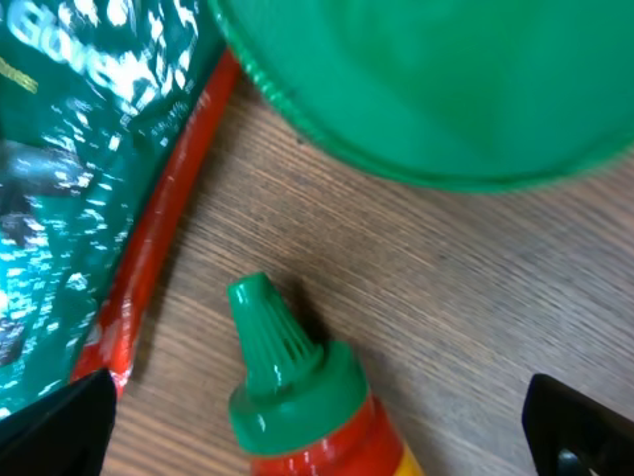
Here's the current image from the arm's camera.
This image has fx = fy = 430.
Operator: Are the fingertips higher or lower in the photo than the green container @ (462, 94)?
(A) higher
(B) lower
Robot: B
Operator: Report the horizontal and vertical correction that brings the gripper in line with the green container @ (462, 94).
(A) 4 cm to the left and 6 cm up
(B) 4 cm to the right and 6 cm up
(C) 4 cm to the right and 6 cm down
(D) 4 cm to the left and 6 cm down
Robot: B
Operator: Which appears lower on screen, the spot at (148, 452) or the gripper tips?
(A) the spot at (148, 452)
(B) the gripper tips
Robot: A
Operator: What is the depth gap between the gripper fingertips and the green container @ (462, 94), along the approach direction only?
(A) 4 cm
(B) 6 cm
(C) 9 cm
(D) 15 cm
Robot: B
